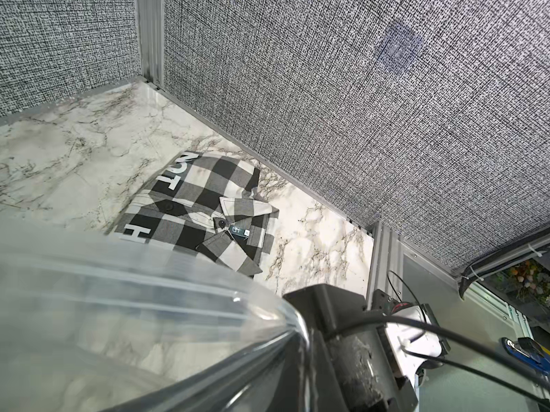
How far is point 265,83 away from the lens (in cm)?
54.7

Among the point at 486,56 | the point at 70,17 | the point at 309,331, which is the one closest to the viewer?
the point at 309,331

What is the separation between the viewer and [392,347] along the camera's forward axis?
0.606 feet

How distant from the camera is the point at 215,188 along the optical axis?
468 mm

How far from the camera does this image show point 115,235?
1.237ft

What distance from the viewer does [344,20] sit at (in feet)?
1.361

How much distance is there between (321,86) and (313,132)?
0.101 m

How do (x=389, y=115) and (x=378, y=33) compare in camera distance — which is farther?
(x=389, y=115)

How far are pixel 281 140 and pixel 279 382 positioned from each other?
591 mm

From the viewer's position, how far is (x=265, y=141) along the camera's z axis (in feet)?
2.102

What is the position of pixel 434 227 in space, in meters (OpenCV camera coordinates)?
(0.434, 0.056, 0.577)

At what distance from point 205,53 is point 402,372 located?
2.165ft

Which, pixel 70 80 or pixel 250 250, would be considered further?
pixel 70 80

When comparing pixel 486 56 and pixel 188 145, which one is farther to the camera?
pixel 188 145

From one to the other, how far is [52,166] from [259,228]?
0.335 meters

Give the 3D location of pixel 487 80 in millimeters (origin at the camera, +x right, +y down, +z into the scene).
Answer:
(376, -208, 368)

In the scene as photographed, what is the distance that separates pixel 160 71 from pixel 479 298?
42.27 inches

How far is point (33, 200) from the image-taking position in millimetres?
373

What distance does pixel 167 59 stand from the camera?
62.0cm

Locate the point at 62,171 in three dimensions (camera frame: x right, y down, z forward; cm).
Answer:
(-33.0, -5.0, 41.1)

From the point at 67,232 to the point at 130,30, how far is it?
0.443 metres

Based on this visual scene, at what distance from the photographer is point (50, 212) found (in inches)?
14.64

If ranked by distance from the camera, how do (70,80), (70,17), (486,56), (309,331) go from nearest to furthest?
1. (309,331)
2. (486,56)
3. (70,17)
4. (70,80)
